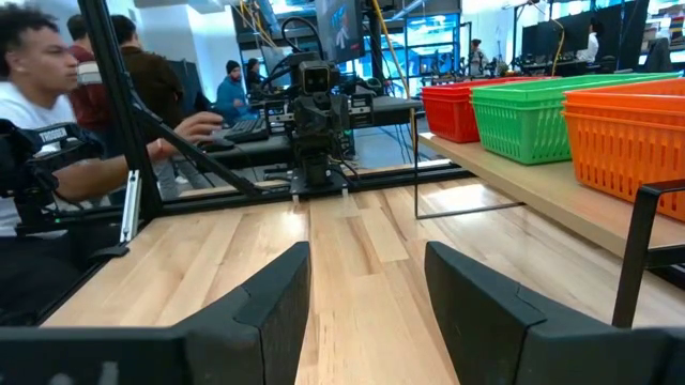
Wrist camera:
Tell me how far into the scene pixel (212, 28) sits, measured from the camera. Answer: It's roughly 3907mm from the lens.
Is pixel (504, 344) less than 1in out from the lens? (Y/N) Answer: N
